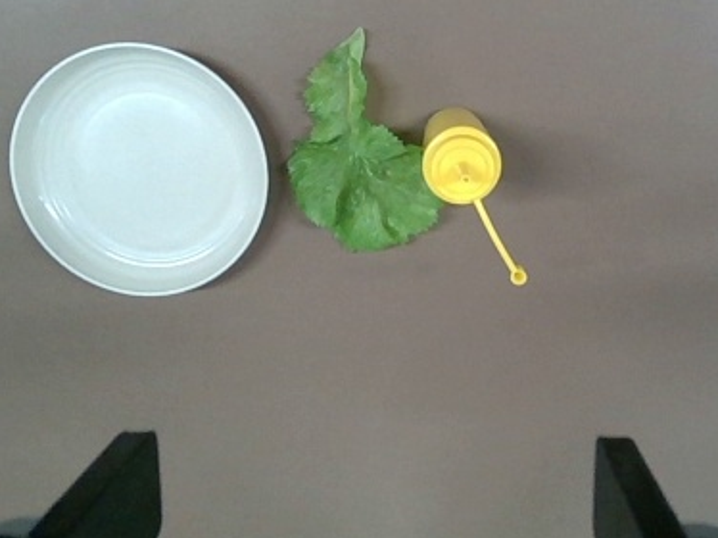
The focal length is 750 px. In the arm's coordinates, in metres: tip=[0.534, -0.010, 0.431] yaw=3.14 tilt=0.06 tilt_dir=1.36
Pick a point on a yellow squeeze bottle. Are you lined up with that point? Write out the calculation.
Yellow squeeze bottle: pixel (459, 150)
Where the gripper would land: (420, 168)
Error right in the image: about 0.027 m
Error up in the image: about 0.028 m
Image right, in the arm's axes = (cos(yaw), sin(yaw)) = (cos(3.14), sin(3.14)) = (-1.000, 0.002)
Image up, in the arm's axes = (-sin(yaw), cos(yaw)) = (-0.002, -1.000)
Move = error right * image right + error up * image up = 0.027 * (-1.000, 0.002) + 0.028 * (-0.002, -1.000) = (-0.027, -0.028) m
Goal = tip + move = (0.534, -0.010) + (-0.027, -0.028) = (0.507, -0.038) m
Distance to move = sqrt((-0.027)^2 + (-0.028)^2) = 0.039 m
Lined up (within 0.02 m)? 0.039 >= 0.02, so no
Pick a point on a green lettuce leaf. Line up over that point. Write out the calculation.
Green lettuce leaf: pixel (358, 179)
Where the gripper would land: (420, 168)
Error right in the image: about -0.048 m
Error up in the image: about -0.011 m
Image right, in the arm's axes = (cos(yaw), sin(yaw)) = (cos(3.14), sin(3.14)) = (-1.000, 0.002)
Image up, in the arm's axes = (-sin(yaw), cos(yaw)) = (-0.002, -1.000)
Move = error right * image right + error up * image up = -0.048 * (-1.000, 0.002) + (-0.011) * (-0.002, -1.000) = (0.048, 0.011) m
Goal = tip + move = (0.534, -0.010) + (0.048, 0.011) = (0.582, 0.001) m
Distance to move = sqrt(0.048^2 + 0.011^2) = 0.049 m
Lined up already (within 0.02 m)? 0.049 >= 0.02, so no
